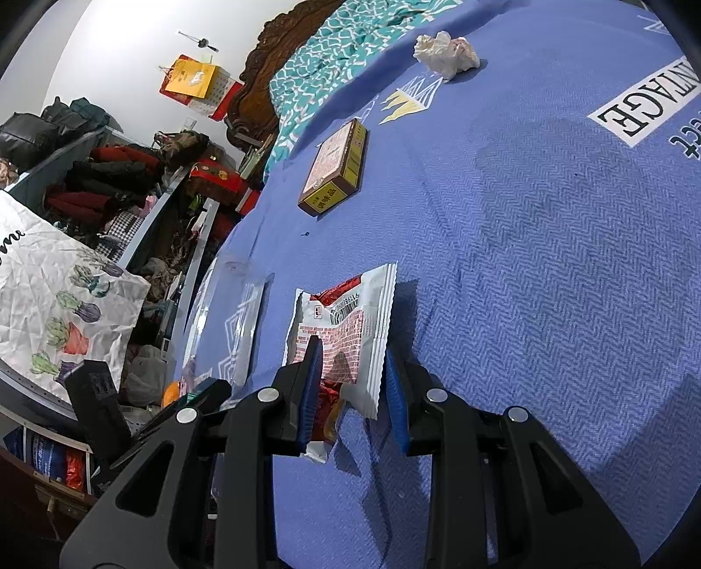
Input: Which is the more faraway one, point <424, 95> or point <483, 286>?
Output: Point <424, 95>.
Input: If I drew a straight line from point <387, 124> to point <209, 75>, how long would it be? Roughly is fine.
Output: Approx. 215 cm.
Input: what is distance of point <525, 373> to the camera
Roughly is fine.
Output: Approx. 8 cm.
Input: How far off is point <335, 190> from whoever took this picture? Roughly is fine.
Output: Approx. 23 cm.
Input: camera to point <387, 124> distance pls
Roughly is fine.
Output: Approx. 26 cm.
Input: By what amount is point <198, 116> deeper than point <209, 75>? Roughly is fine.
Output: Approx. 26 cm.
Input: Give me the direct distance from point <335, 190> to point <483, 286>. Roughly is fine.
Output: Approx. 17 cm.
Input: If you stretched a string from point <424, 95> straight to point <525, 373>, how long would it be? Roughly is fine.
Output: Approx. 27 cm.
